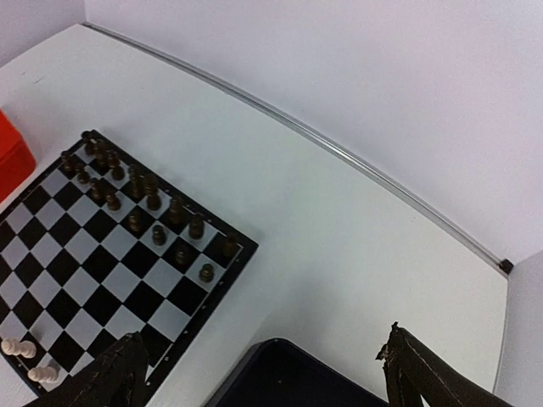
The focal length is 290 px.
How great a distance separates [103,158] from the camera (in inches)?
12.46

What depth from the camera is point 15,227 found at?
0.846 feet

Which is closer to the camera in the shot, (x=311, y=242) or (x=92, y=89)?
(x=311, y=242)

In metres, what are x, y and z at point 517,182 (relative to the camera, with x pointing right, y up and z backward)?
(0.403, 0.034, -0.343)

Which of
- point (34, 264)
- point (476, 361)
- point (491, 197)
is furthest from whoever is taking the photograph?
point (491, 197)

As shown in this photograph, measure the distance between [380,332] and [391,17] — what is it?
400mm

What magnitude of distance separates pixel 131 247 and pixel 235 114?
26.6 cm

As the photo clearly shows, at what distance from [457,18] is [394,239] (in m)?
0.317

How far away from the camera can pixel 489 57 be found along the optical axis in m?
0.260

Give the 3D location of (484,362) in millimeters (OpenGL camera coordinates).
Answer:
(342, -248, -318)

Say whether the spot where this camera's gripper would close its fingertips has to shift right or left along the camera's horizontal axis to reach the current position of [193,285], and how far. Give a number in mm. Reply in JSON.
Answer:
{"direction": "left", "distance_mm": 74}

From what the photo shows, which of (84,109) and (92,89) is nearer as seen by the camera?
(84,109)

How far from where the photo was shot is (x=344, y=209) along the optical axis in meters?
0.400

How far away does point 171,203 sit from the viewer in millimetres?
289

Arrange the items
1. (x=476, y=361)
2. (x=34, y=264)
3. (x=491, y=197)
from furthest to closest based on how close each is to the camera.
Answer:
(x=491, y=197)
(x=476, y=361)
(x=34, y=264)

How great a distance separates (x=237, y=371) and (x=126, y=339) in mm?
173

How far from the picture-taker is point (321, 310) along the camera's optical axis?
0.317m

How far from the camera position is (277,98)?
19.32 inches

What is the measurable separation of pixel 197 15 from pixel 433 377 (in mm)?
557

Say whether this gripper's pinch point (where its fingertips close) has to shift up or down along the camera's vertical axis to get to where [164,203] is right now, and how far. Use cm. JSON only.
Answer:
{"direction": "up", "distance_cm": 5.3}

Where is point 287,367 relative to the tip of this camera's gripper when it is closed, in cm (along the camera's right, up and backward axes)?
(2.3, -11.7, -17.6)

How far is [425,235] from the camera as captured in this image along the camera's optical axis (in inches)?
16.26

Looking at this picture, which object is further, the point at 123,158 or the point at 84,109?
the point at 84,109

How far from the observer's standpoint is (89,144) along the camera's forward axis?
0.324 meters

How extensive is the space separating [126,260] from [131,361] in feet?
0.715

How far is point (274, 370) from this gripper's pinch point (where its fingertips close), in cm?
21.4

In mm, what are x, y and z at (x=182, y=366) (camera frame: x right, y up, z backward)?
(-83, -163, -253)
